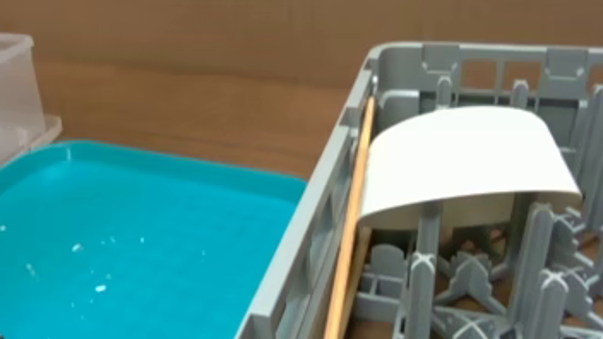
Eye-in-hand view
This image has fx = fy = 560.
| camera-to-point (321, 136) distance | 55.0 cm |
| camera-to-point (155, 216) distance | 43.5 cm |
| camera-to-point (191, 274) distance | 37.5 cm |
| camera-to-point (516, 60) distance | 43.9 cm |
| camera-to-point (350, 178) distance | 33.6 cm |
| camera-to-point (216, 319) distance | 33.8 cm |
